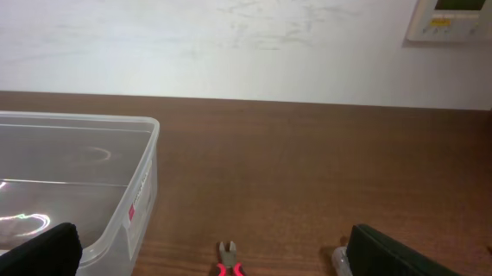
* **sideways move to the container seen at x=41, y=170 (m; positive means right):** -0.225
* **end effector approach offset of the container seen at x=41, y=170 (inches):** 9.3
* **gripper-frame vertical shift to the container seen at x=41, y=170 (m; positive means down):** 0.121
